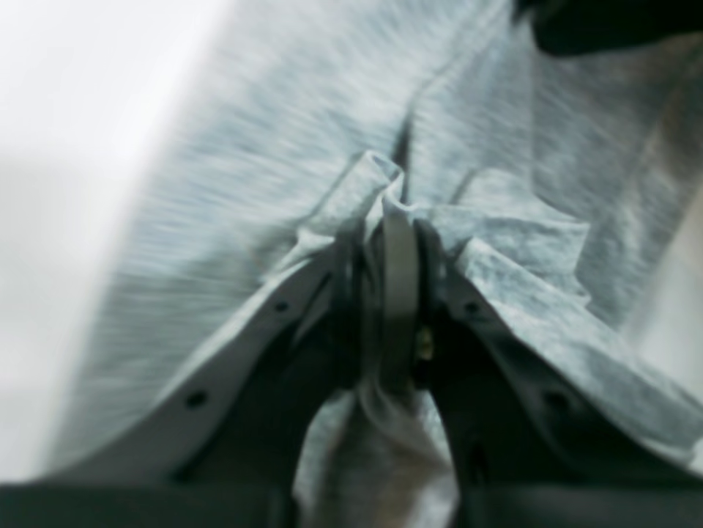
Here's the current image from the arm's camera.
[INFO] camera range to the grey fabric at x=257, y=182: 5 in
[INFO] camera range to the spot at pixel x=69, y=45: 4 in
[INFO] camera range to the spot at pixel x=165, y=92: 5 in
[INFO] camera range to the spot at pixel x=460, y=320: 3 in
